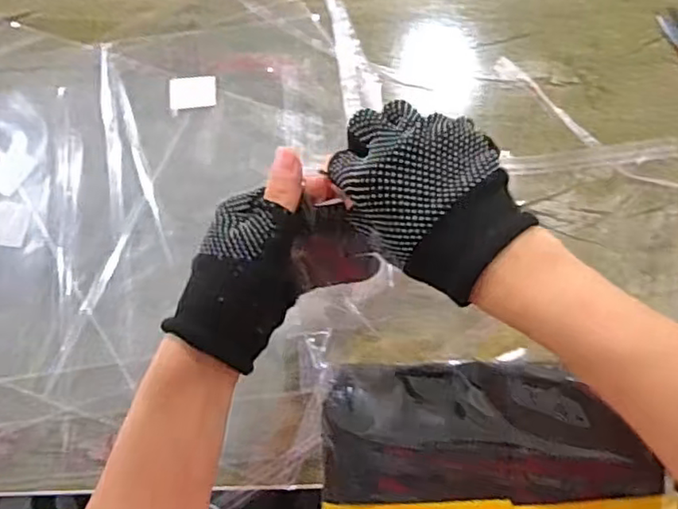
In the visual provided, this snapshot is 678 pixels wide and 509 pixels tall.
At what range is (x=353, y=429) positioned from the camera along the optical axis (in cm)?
37.3

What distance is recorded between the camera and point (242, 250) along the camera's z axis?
13.55 inches

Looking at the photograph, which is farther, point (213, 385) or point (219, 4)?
point (219, 4)

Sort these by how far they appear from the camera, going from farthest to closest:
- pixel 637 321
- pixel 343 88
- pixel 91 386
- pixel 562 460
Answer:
pixel 343 88 → pixel 91 386 → pixel 562 460 → pixel 637 321

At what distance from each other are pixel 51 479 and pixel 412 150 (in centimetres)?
38.8

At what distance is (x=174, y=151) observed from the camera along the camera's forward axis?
1.890ft

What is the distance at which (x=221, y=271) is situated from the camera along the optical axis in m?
0.342

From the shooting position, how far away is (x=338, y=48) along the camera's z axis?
586mm

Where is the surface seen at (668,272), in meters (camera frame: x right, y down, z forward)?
(0.273, 0.014, 0.476)

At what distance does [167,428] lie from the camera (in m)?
0.341

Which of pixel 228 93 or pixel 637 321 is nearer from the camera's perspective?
pixel 637 321

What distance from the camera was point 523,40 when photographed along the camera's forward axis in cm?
56.9

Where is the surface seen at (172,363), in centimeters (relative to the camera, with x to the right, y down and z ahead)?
(-8.8, 6.0, 34.0)

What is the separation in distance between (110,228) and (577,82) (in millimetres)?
428

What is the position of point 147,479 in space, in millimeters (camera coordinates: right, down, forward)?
(-102, 122, 336)

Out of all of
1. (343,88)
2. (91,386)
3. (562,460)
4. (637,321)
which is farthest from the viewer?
(343,88)

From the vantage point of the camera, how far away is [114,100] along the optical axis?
0.606 metres

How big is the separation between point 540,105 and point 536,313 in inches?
11.77

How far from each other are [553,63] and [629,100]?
0.251ft

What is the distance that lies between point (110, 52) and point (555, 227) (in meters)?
0.434

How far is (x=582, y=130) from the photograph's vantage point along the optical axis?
52.2cm

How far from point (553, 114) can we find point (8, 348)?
0.499m

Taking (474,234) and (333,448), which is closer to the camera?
(474,234)
